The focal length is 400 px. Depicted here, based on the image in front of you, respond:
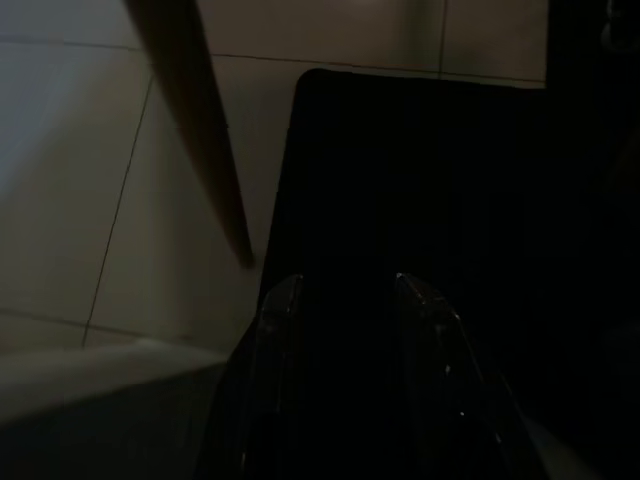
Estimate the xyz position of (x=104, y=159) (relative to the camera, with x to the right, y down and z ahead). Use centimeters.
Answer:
(-43.7, -16.7, 80.8)

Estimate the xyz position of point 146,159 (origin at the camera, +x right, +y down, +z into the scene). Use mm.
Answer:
(-348, -165, 801)

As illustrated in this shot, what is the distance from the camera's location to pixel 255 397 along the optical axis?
0.068m

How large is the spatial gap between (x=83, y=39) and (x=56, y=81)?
0.357ft

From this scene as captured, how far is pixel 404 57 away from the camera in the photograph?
32.78 inches

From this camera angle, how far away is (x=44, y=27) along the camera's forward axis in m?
0.876

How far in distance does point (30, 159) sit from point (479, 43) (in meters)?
0.960

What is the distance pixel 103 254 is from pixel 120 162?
18.7cm

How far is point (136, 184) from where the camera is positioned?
2.601 feet

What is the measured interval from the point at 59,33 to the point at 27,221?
0.420 metres

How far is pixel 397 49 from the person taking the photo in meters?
0.837

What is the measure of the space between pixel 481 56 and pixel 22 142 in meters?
0.974

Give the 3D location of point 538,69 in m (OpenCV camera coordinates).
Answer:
(0.432, -0.345, 0.802)

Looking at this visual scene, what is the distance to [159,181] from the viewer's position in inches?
31.01

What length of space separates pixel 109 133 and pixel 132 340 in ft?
1.374

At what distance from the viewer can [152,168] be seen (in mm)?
795

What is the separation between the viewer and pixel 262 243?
2.452ft

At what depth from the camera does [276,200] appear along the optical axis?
2.453 ft
